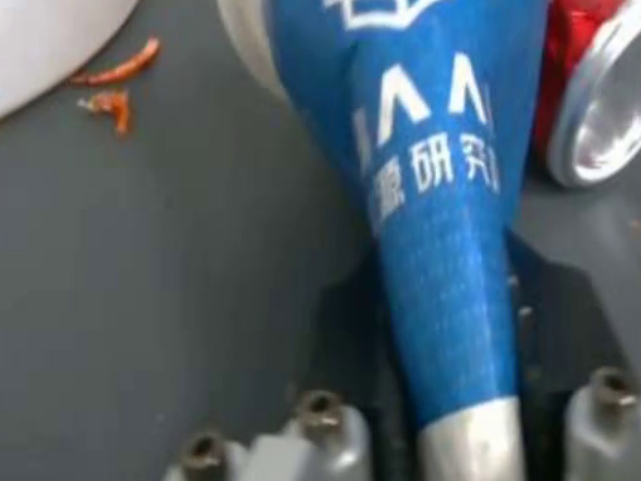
Query: Need depth of the point at x=3, y=426 from the camera. Give it in centimeters.
Result: 13.5
Query: The point at x=156, y=180 or the point at x=315, y=6, farther from camera?
Result: point at x=156, y=180
Query: Would you say the point at x=43, y=426 or the point at x=562, y=220 is farther from the camera?
Result: point at x=562, y=220
Query: Looking at this photo, would you say the point at x=634, y=132 is nearer to the camera than the point at x=236, y=359?
Result: no
